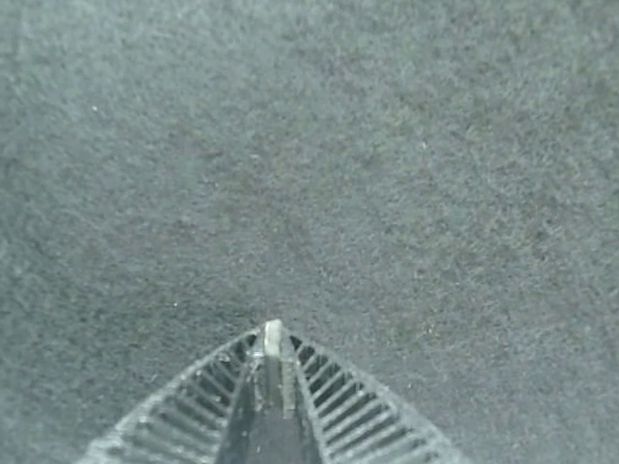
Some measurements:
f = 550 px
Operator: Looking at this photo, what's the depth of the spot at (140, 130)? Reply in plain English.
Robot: In this image, the depth of the spot at (140, 130) is roughly 136 mm.
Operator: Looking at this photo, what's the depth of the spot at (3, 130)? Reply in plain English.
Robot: In this image, the depth of the spot at (3, 130) is roughly 137 mm.
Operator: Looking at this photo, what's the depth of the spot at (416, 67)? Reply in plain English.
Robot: In this image, the depth of the spot at (416, 67) is roughly 136 mm.
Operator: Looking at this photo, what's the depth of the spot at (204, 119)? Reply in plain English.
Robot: In this image, the depth of the spot at (204, 119) is roughly 136 mm.
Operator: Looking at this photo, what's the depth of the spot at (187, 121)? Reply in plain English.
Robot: In this image, the depth of the spot at (187, 121) is roughly 136 mm.
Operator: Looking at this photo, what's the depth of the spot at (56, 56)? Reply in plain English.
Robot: In this image, the depth of the spot at (56, 56) is roughly 138 mm.
